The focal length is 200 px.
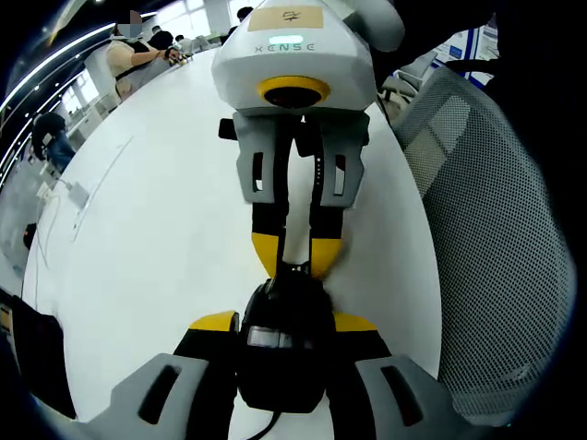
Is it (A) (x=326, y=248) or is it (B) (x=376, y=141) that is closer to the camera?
(A) (x=326, y=248)

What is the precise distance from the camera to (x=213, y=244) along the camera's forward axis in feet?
0.626

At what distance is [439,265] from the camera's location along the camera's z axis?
0.622 feet

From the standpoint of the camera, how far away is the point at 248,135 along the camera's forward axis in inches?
4.74

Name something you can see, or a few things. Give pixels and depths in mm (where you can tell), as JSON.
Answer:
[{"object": "black tape measure", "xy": [282, 342], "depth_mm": 72}, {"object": "grey mesh chair", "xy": [487, 231]}]

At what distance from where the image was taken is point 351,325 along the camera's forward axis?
88 mm

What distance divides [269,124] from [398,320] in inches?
7.69

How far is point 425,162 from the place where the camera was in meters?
0.236

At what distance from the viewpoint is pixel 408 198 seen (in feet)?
0.696

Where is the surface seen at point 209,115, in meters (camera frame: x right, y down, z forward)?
(-0.173, -0.217, 0.337)

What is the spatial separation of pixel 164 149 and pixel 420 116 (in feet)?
1.463

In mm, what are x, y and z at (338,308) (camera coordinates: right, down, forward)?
(40, 78, 157)

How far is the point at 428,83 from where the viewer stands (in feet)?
0.618

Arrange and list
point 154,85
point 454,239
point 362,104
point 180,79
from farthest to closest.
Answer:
point 154,85
point 180,79
point 454,239
point 362,104

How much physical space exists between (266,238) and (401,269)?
5.40 inches

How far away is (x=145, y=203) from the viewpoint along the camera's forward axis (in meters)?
0.227

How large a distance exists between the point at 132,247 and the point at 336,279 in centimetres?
25.2

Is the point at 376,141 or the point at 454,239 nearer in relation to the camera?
the point at 454,239
